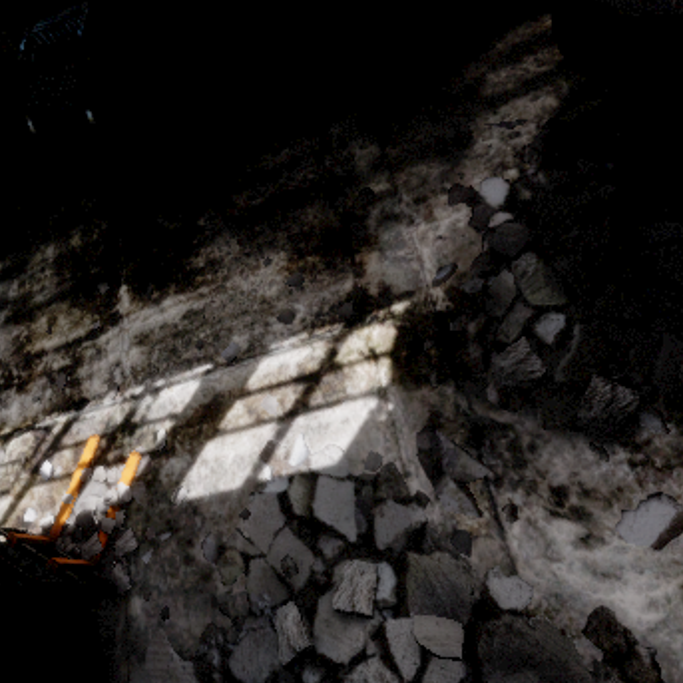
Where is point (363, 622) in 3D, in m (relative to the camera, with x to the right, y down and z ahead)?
(0.10, 1.97, 4.95)

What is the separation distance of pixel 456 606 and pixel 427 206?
3.30 m

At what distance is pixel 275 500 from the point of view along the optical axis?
5.67m

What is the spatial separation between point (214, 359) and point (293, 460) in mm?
1340

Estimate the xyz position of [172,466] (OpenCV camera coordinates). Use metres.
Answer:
(-1.66, 1.19, 6.11)

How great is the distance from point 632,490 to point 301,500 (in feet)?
7.91

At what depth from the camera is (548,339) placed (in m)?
5.06

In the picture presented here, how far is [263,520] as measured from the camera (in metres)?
5.65

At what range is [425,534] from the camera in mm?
5207

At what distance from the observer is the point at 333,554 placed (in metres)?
5.34

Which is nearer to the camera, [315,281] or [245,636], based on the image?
[245,636]

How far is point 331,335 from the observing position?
5977 millimetres

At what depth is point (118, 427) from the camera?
6.46m

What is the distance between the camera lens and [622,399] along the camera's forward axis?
16.0 ft

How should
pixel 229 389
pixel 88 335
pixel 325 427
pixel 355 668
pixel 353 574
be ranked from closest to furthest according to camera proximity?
pixel 355 668 < pixel 353 574 < pixel 325 427 < pixel 229 389 < pixel 88 335

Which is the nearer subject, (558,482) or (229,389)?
(558,482)

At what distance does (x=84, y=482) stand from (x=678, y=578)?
4995 millimetres

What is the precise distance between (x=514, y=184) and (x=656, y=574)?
309cm

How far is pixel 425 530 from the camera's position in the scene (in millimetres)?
5216

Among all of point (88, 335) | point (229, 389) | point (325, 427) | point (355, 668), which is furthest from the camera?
point (88, 335)

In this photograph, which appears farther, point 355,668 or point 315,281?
point 315,281

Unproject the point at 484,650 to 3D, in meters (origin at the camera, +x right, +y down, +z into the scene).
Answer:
(0.89, 2.03, 4.81)

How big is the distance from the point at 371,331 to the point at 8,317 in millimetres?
4799
